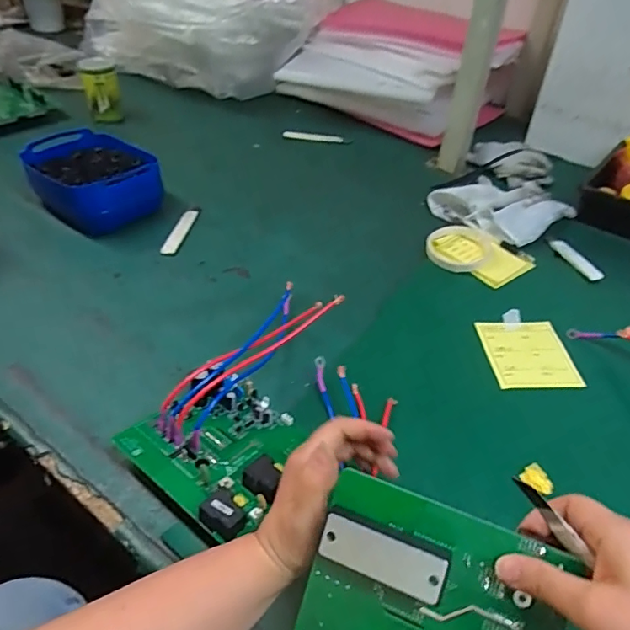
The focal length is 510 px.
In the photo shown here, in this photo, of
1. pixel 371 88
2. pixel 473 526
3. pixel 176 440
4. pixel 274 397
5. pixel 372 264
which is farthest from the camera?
pixel 371 88

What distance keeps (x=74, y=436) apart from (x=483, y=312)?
48.8 centimetres

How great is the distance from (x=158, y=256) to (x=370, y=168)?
0.406m

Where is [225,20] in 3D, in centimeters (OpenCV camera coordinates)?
(-17.5, -57.5, 100.0)

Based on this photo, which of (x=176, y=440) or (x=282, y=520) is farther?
(x=176, y=440)

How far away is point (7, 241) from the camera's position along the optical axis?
2.479 feet

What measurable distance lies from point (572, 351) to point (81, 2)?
171.7cm

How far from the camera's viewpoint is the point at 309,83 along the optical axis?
105.3 centimetres

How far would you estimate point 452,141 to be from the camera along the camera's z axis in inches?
36.44

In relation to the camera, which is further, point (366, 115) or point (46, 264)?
point (366, 115)

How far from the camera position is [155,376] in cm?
56.0

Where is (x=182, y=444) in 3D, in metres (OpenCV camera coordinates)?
(-0.122, 0.118, 0.469)

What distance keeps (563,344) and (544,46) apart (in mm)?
799

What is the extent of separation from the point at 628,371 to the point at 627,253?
26.9cm

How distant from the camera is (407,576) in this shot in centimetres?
31.7

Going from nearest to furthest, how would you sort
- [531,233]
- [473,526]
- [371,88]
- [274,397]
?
[473,526] < [274,397] < [531,233] < [371,88]

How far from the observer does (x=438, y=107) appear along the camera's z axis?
102.3cm

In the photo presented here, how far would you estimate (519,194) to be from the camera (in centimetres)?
86.5

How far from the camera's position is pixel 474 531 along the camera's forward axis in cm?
32.7

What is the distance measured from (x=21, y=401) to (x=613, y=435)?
0.636m

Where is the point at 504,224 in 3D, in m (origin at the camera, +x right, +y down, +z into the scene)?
(0.288, -0.138, 0.779)

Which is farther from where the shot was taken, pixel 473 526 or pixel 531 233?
pixel 531 233

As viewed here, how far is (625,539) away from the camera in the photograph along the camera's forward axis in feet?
0.947
